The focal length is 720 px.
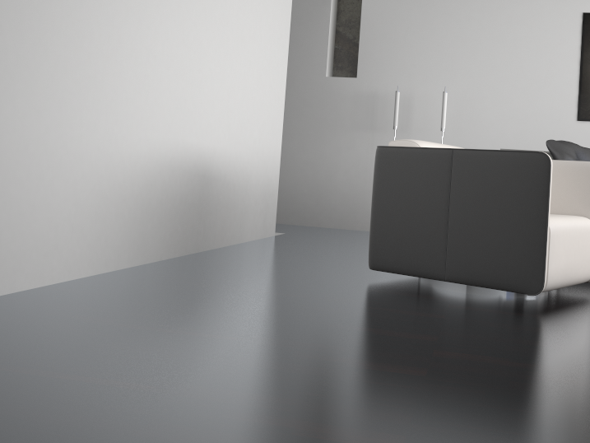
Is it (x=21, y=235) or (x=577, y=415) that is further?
(x=21, y=235)

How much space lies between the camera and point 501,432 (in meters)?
1.48

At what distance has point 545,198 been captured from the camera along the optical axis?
303 centimetres

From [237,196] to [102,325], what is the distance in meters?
2.67

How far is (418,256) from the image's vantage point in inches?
134

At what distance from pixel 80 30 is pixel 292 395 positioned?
1.86 meters

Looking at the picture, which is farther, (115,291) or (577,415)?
(115,291)

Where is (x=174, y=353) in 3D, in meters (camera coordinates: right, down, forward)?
(-0.31, 0.34, 1.94)

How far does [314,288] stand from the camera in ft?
10.5

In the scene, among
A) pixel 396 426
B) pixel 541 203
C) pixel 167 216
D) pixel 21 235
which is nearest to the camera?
pixel 396 426

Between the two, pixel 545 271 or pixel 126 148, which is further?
pixel 126 148

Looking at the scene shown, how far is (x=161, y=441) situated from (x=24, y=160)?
1.59m

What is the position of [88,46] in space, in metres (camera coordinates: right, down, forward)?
(-0.84, -0.71, 2.92)

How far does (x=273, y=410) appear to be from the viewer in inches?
60.4

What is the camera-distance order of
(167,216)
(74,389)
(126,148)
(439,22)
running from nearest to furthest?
1. (74,389)
2. (126,148)
3. (167,216)
4. (439,22)

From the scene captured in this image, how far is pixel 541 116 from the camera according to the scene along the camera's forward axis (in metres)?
6.55

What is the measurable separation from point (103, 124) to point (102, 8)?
487mm

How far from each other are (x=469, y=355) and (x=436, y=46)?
5.14 metres

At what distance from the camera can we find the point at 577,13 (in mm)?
6422

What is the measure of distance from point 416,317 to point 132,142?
1.56m

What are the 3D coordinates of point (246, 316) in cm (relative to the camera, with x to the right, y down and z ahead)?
(-16, 32, 249)

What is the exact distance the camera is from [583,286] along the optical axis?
152 inches

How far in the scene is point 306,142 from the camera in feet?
23.4
